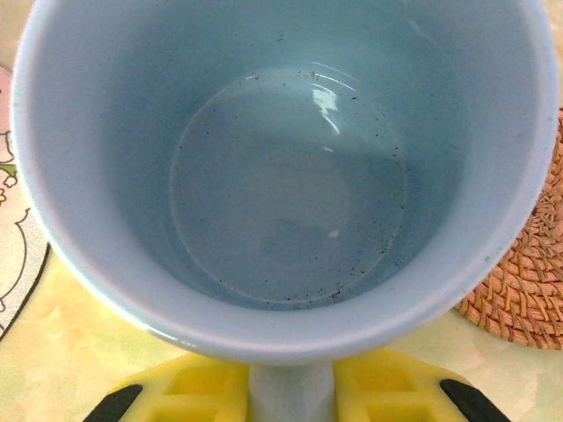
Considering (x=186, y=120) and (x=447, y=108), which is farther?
(x=186, y=120)

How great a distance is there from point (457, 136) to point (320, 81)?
0.063 m

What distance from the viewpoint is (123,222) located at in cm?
7.1

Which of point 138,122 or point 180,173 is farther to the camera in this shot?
point 180,173

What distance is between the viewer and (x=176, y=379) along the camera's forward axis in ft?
0.225

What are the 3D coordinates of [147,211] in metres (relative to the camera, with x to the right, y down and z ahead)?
(-0.038, 0.000, 0.094)

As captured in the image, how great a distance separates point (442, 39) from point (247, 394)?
0.085 m

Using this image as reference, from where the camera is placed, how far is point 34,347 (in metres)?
0.135

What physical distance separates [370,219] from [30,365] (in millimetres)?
143

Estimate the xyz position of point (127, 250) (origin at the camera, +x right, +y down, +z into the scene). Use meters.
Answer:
(-0.029, 0.007, 0.062)

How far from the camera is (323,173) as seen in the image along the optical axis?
130 mm

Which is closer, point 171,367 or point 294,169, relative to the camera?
point 171,367

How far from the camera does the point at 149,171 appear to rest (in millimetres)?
102

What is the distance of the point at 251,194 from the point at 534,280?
121mm

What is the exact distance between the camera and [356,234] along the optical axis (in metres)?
0.123

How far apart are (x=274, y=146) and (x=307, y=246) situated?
0.040 m

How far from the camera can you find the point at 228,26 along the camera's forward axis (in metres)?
0.101

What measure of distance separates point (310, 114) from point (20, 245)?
0.431 ft

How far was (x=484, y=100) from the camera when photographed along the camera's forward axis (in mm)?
68

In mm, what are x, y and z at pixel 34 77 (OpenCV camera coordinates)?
(-41, -22, 56)

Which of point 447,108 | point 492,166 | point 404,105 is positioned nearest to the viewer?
point 492,166

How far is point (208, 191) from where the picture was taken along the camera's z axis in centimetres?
12.6

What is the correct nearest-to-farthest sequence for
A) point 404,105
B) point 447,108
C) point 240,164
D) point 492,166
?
point 492,166, point 447,108, point 404,105, point 240,164
